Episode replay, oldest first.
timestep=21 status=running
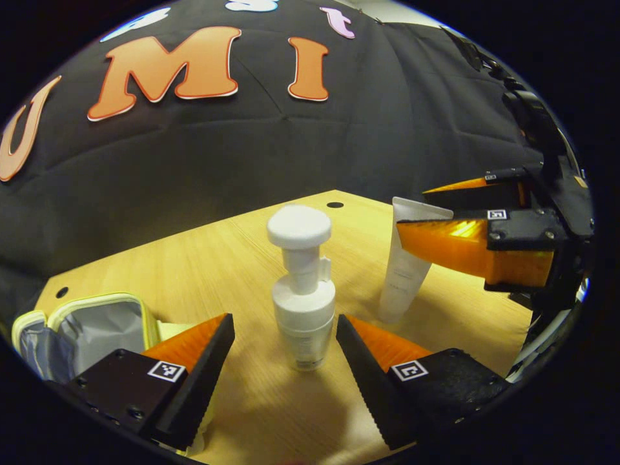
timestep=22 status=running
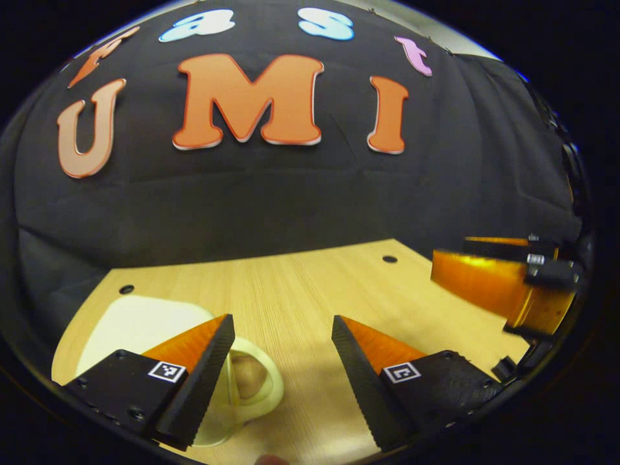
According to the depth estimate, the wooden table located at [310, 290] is 52.9 centimeters from the camera.
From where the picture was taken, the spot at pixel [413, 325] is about 39.9 centimeters away.
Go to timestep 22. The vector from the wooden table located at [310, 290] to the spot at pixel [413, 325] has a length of 29.0 centimeters.
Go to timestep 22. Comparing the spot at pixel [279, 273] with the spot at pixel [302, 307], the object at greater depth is the spot at pixel [279, 273].
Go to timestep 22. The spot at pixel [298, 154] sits 52.6 centimeters from the camera.
